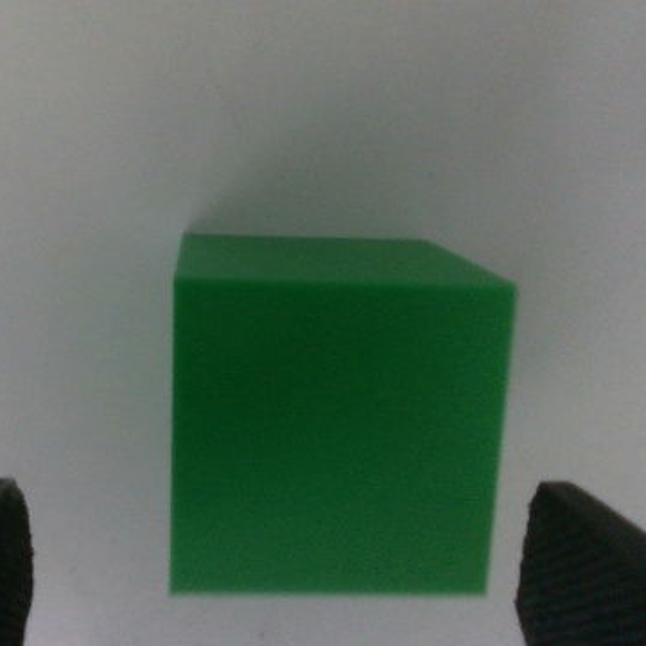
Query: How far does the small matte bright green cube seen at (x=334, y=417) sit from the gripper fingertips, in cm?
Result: 2.1
